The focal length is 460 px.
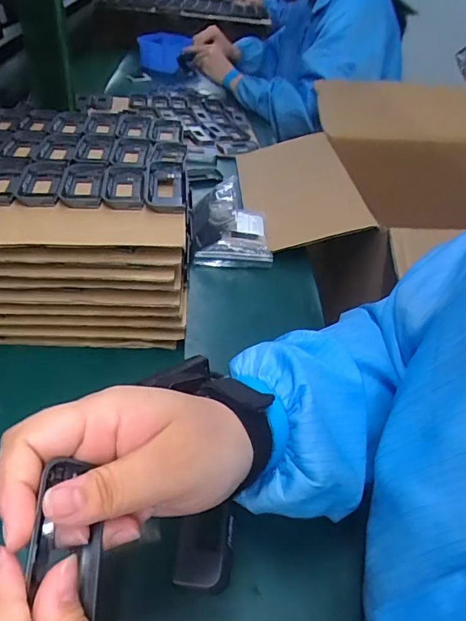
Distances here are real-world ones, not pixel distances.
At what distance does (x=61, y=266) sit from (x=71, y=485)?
0.232m

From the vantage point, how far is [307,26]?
3.039ft

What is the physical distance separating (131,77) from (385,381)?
1004 mm

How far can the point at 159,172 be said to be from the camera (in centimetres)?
45.2

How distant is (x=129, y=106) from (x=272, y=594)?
34.58 inches

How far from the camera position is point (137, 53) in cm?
108.3

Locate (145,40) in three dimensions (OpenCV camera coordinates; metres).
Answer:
(-0.208, -0.646, 1.103)

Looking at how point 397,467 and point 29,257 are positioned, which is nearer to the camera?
point 397,467

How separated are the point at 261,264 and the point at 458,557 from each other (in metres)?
0.381

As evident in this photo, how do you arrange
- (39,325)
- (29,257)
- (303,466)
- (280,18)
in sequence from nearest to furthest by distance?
1. (303,466)
2. (29,257)
3. (39,325)
4. (280,18)

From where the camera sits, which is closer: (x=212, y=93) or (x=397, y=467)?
(x=397, y=467)

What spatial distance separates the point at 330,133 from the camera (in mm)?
778

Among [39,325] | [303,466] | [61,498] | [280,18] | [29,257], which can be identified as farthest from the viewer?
[280,18]

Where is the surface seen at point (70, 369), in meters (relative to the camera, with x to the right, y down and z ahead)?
(-0.147, 0.053, 0.417)

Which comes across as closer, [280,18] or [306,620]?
[306,620]

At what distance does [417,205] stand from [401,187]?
59mm

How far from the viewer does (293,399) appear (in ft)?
0.909

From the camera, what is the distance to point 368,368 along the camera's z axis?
336 mm

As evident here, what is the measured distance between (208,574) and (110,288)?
0.231 m

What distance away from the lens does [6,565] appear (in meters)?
0.168

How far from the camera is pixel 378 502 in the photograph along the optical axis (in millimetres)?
281

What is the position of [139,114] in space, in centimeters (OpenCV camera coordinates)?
(-18.4, -38.5, 90.8)

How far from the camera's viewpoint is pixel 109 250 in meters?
0.378
